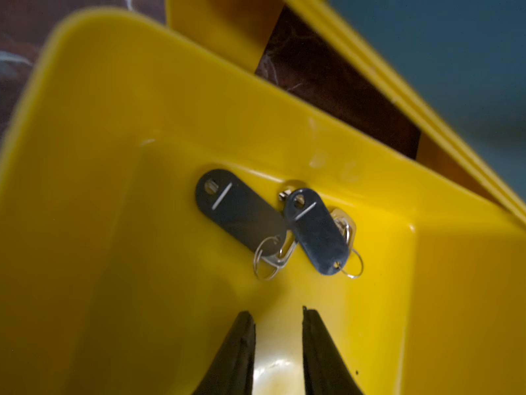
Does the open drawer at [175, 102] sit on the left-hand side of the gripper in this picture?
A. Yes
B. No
A. Yes
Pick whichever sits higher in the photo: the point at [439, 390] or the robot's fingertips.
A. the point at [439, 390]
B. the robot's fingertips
B. the robot's fingertips
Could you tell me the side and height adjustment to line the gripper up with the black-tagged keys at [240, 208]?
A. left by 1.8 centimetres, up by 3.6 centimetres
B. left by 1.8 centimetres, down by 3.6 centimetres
A. left by 1.8 centimetres, up by 3.6 centimetres
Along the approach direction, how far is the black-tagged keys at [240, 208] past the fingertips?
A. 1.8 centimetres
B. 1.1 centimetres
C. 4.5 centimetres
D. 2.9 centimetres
D. 2.9 centimetres
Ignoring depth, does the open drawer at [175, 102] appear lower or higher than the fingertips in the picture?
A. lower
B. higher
B. higher
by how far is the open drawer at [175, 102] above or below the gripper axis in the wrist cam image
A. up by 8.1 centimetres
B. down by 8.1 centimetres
A. up by 8.1 centimetres
